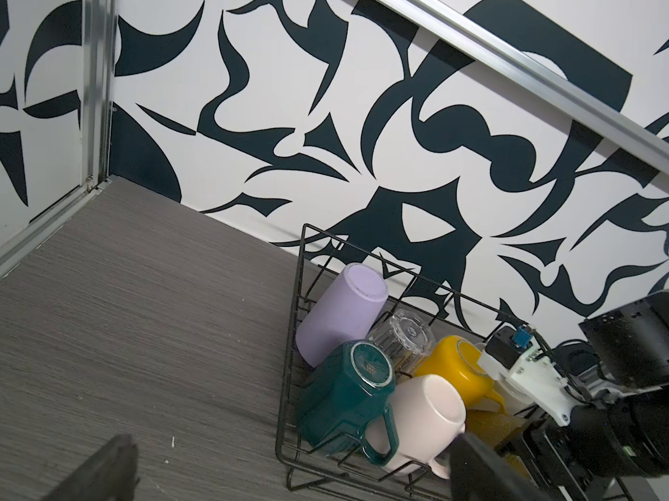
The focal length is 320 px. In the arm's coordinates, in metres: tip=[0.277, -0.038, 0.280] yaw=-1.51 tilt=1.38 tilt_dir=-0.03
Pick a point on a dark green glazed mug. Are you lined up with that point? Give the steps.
Dark green glazed mug: pixel (343, 398)
Where the gripper would land if lowered vertically: below the picture
Offset right in the picture ≈ 0.126 m
Offset up in the picture ≈ 0.131 m
Picture right, in the arm's axes = (cos(yaw), sin(yaw)) = (cos(-1.51), sin(-1.51)) = (0.061, -0.998)
Picture up, in the arm's axes = (-sin(yaw), cos(yaw)) = (0.998, 0.061)
Move = offset right × picture right + offset up × picture up = 0.126 × (0.061, -0.998) + 0.131 × (0.998, 0.061) = (0.138, -0.118) m
New position = tip + move = (0.277, -0.038) + (0.138, -0.118) = (0.415, -0.156) m
Length of the move = √(0.138² + (-0.118)²) = 0.182 m
Lined up (within 0.02 m)? 0.182 ≥ 0.02, so no
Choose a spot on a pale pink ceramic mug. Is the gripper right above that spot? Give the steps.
Pale pink ceramic mug: pixel (427, 406)
Where the gripper would land if lowered vertically: below the picture
Offset right in the picture ≈ 0.215 m
Offset up in the picture ≈ 0.133 m
Picture right, in the arm's axes = (cos(yaw), sin(yaw)) = (cos(-1.51), sin(-1.51)) = (0.061, -0.998)
Picture up, in the arm's axes = (-sin(yaw), cos(yaw)) = (0.998, 0.061)
Move = offset right × picture right + offset up × picture up = 0.215 × (0.061, -0.998) + 0.133 × (0.998, 0.061) = (0.146, -0.206) m
New position = tip + move = (0.277, -0.038) + (0.146, -0.206) = (0.423, -0.244) m
Length of the move = √(0.146² + (-0.206)²) = 0.252 m
Lined up (within 0.02 m)? 0.252 ≥ 0.02, so no
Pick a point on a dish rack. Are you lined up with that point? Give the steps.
Dish rack: pixel (408, 493)
Where the gripper would land if lowered vertically: below the picture
Offset right in the picture ≈ 0.274 m
Offset up in the picture ≈ 0.106 m
Picture right, in the arm's axes = (cos(yaw), sin(yaw)) = (cos(-1.51), sin(-1.51)) = (0.061, -0.998)
Picture up, in the arm's axes = (-sin(yaw), cos(yaw)) = (0.998, 0.061)
Move = offset right × picture right + offset up × picture up = 0.274 × (0.061, -0.998) + 0.106 × (0.998, 0.061) = (0.123, -0.267) m
New position = tip + move = (0.277, -0.038) + (0.123, -0.267) = (0.400, -0.305) m
Length of the move = √(0.123² + (-0.267)²) = 0.294 m
Lined up (within 0.02 m)? 0.294 ≥ 0.02, so no
